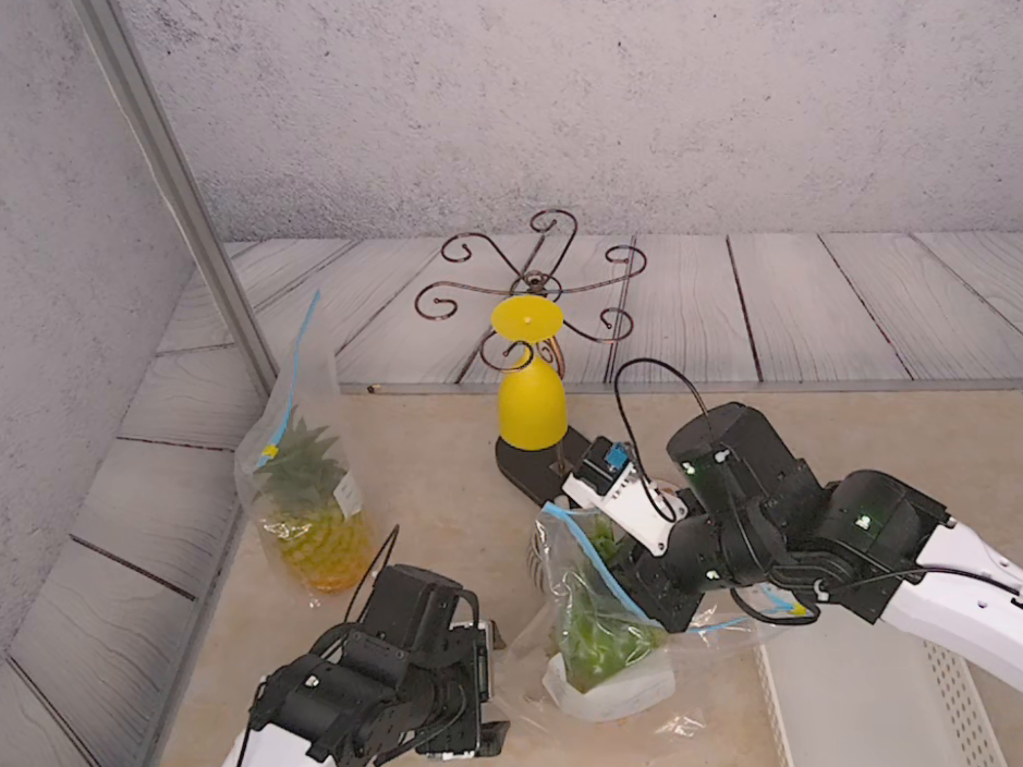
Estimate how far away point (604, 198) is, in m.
1.042
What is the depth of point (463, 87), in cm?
93.6
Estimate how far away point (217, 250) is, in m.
1.067
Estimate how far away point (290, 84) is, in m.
0.925
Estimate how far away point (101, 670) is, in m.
0.863
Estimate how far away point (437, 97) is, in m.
0.941
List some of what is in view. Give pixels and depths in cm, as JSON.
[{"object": "yellow plastic wine glass", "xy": [532, 397], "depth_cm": 91.9}, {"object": "copper wire glass stand", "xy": [539, 461], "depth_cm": 111.8}, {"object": "white perforated plastic basket", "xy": [867, 723], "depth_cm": 87.8}]
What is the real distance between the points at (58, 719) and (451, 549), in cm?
44.6
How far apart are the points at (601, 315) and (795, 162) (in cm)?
35.0
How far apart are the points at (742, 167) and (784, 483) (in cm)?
60.8
